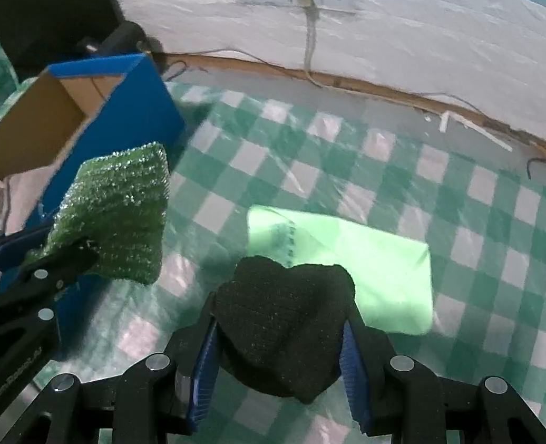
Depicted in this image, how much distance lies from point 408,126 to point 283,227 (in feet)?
2.242

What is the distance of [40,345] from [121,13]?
125.5 centimetres

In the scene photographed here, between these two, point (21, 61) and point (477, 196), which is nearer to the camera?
point (477, 196)

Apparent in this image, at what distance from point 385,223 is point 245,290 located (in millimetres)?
217

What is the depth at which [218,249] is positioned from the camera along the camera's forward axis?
298 mm

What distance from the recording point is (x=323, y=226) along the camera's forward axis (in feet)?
0.981

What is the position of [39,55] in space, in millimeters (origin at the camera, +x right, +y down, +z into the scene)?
(-728, -512, 715)

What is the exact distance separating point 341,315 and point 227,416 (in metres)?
0.190

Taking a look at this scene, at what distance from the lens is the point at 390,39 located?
69.2 cm

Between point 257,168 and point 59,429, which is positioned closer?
point 59,429

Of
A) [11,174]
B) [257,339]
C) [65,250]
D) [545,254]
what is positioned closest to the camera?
[257,339]

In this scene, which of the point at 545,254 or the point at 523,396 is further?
the point at 545,254

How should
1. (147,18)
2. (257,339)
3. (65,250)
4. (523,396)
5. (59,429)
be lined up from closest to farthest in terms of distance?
(59,429) → (257,339) → (65,250) → (523,396) → (147,18)

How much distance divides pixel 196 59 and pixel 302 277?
1117 millimetres

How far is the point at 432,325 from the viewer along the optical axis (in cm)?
25.3

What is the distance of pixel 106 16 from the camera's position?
0.874 m

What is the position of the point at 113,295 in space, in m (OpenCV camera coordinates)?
(-0.150, 0.069, 0.274)

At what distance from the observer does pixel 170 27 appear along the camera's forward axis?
93.2 cm

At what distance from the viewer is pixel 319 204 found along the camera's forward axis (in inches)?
12.25

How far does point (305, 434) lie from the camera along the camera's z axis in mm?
219

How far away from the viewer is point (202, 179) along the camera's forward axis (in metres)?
0.324

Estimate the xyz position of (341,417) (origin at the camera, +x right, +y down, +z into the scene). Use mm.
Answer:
(55, 158, 225)

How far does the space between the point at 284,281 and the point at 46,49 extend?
1.098 metres
